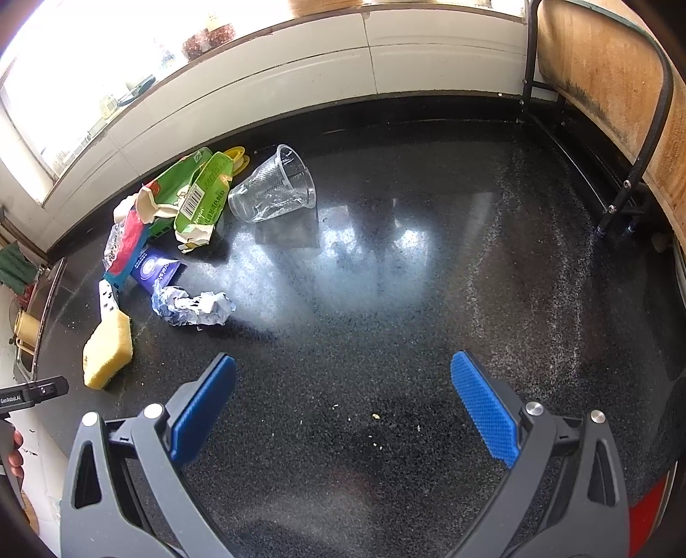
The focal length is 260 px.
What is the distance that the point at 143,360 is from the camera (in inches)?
8.93

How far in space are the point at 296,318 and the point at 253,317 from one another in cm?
4.2

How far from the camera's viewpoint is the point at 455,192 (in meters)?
0.228

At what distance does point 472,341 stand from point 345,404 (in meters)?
0.100

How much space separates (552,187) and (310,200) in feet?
0.875

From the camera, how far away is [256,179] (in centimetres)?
22.8

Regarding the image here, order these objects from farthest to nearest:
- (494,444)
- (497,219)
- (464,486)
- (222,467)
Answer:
(497,219) → (222,467) → (464,486) → (494,444)

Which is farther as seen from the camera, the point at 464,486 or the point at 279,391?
the point at 279,391

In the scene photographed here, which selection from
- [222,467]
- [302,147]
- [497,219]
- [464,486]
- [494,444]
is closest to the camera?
[494,444]

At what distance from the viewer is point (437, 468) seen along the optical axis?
13.6cm

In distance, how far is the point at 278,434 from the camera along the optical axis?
16.9cm

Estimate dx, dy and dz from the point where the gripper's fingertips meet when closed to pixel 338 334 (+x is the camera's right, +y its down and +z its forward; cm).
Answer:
(-0.6, 0.2, 6.5)

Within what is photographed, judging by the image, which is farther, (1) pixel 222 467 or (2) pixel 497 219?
(2) pixel 497 219

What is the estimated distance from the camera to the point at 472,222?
0.210 m

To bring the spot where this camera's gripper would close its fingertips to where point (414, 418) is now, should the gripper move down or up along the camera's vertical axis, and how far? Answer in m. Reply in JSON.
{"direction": "down", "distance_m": 0.054}

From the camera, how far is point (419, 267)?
0.203 m

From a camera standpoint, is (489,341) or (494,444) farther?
(489,341)

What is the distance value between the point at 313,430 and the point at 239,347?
0.094 m

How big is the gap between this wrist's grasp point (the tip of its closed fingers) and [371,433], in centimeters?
7.3

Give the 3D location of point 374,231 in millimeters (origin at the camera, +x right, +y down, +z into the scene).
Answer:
(26, -45, 228)

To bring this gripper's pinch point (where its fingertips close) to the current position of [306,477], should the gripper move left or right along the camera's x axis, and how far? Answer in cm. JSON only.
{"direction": "left", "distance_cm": 2.8}

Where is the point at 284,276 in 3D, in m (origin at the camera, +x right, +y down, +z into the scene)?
(-0.052, -0.006, 0.229)

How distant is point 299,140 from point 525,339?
1.126 ft

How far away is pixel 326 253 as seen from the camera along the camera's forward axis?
0.229 meters

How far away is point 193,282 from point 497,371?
0.297 metres

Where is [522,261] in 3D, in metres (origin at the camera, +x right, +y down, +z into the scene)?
(0.148, -0.018, 0.183)

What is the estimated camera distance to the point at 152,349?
0.230m
